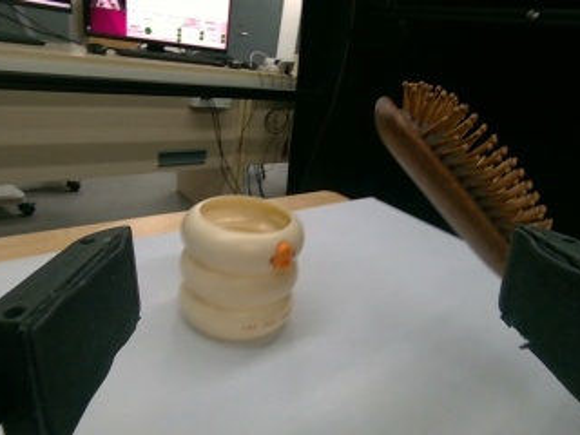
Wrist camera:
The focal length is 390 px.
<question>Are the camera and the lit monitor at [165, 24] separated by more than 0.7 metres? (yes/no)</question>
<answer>yes</answer>
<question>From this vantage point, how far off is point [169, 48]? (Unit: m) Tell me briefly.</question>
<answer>Somewhere near 1.72 metres.</answer>
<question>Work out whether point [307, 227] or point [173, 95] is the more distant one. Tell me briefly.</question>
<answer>Point [173, 95] is the farther one.</answer>
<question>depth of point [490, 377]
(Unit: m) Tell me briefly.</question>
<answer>I'd estimate 0.34 metres.</answer>
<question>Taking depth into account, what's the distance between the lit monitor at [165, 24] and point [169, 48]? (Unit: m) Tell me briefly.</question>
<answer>Roughly 0.10 metres.</answer>
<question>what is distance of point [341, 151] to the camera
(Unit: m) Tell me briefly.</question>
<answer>Roughly 1.61 metres.</answer>
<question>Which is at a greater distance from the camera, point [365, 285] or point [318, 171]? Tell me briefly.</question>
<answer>That's point [318, 171].</answer>
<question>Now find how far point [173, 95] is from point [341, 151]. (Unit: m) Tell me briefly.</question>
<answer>~0.73 metres</answer>
